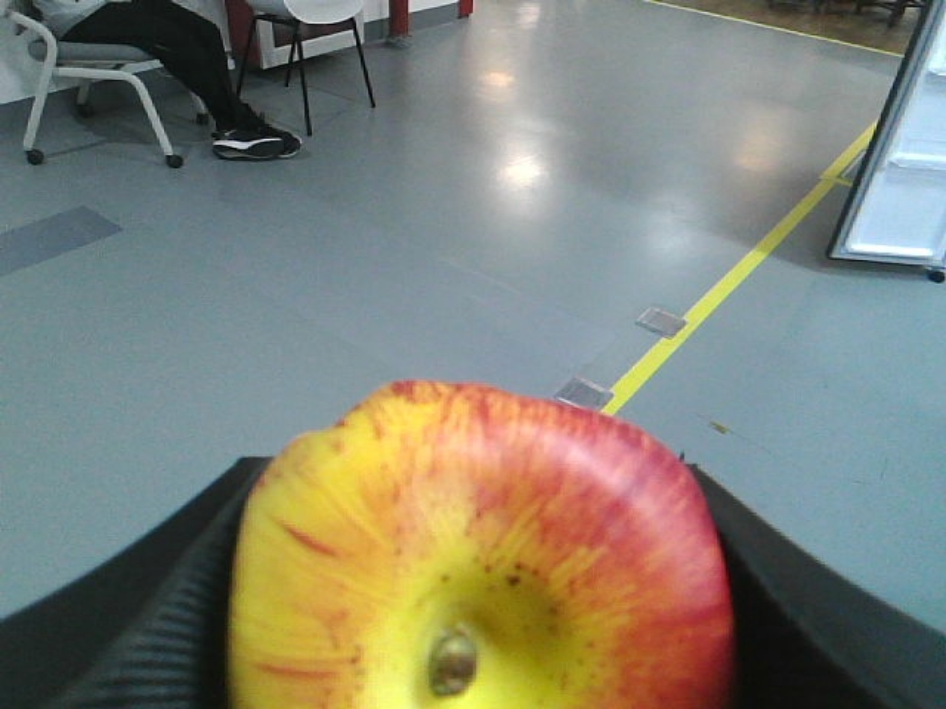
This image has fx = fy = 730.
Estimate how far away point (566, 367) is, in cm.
192.6
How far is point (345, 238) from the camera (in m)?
2.408
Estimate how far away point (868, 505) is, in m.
1.595
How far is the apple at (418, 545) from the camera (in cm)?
9.1
